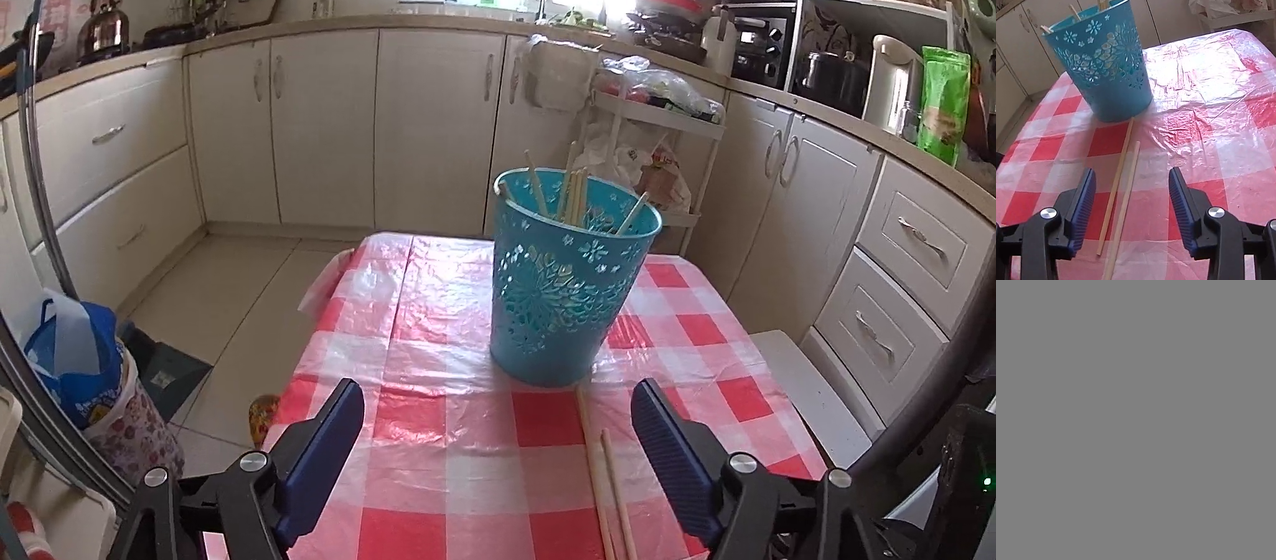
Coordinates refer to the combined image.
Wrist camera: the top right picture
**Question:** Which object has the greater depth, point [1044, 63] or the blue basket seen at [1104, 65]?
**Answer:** point [1044, 63]

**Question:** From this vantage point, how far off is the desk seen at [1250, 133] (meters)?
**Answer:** 0.21m

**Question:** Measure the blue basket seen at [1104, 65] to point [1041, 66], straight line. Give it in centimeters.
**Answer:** 132cm

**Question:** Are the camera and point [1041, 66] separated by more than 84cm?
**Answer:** yes

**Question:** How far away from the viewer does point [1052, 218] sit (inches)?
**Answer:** 3in

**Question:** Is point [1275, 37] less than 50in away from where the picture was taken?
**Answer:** yes

